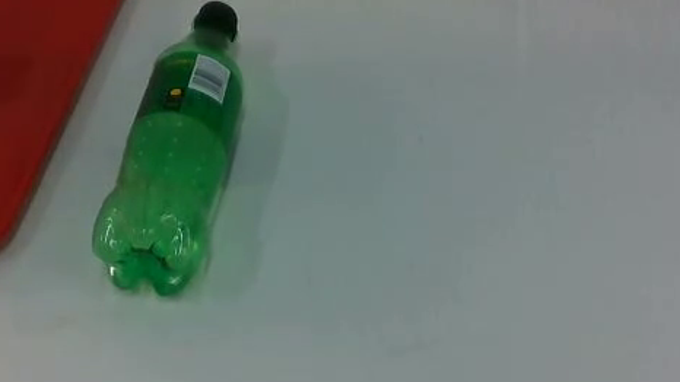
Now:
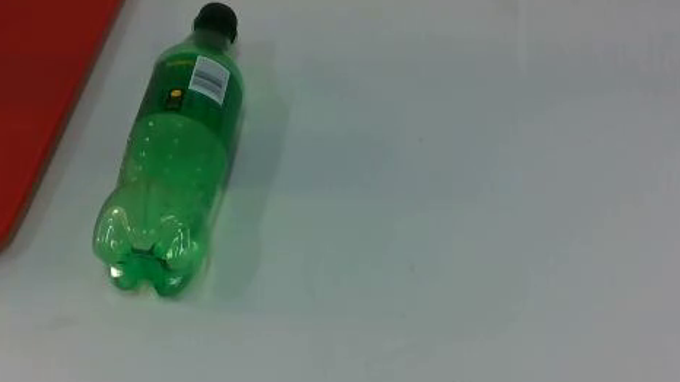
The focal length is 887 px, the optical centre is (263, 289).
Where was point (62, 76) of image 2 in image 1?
[61, 75]
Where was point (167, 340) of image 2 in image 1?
[166, 339]
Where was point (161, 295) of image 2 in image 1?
[160, 294]
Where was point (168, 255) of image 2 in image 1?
[168, 254]
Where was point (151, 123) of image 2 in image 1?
[149, 122]
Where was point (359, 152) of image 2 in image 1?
[359, 151]
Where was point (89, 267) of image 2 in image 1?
[88, 267]
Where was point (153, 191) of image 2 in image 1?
[153, 190]
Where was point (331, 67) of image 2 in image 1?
[332, 66]
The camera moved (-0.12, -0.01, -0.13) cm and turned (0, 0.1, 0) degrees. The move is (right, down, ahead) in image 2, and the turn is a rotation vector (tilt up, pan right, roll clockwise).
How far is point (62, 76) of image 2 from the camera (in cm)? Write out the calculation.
Same point in image 1: (61, 75)
Lens distortion: small
With the camera's turn undone = (61, 75) rotated by (0, -0.1, 0) degrees = (59, 75)
Parallax in x = 59 - 62 = -3 px, too small to triangulate
Estimated depth ~ 64.3 cm
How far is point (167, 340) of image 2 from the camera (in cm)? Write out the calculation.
Same point in image 1: (166, 339)
Lens distortion: small
With the camera's turn undone = (166, 339) rotated by (0, -0.1, 0) degrees = (164, 339)
Parallax in x = 164 - 167 = -3 px, too small to triangulate
Estimated depth ~ 48.9 cm
